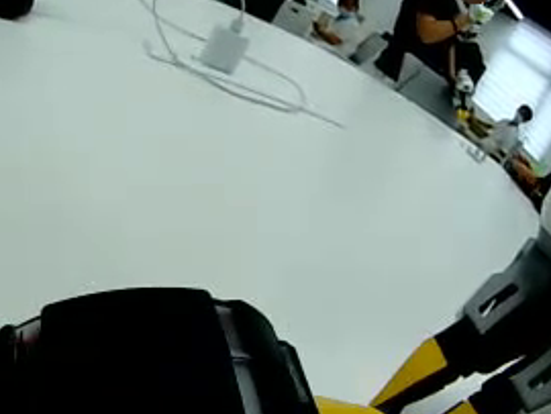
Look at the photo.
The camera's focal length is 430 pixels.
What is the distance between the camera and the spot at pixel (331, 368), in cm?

22.9 centimeters

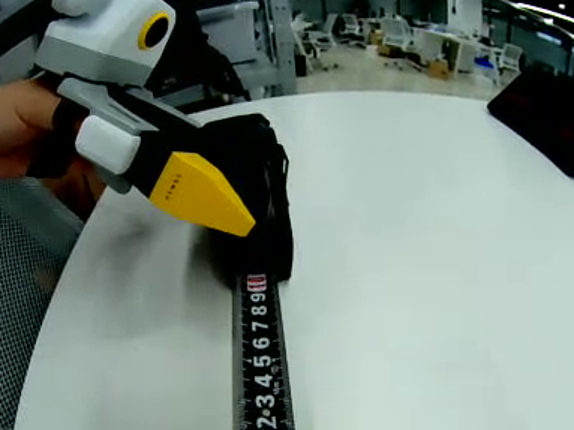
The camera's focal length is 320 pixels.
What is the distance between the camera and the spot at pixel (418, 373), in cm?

13.1 centimeters

